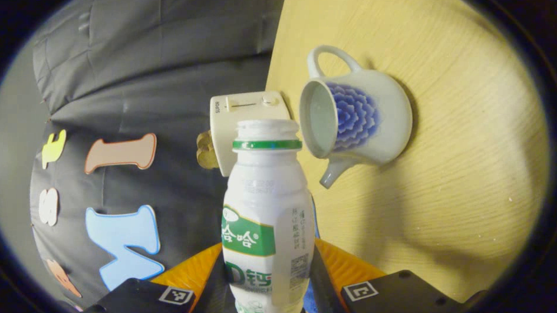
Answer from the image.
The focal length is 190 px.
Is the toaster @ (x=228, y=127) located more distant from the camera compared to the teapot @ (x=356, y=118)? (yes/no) Yes.
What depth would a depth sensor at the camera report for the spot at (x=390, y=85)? 11.0 cm.
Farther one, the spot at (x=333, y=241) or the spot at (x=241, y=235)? The spot at (x=333, y=241).
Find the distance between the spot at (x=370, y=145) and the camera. 11.8 cm.
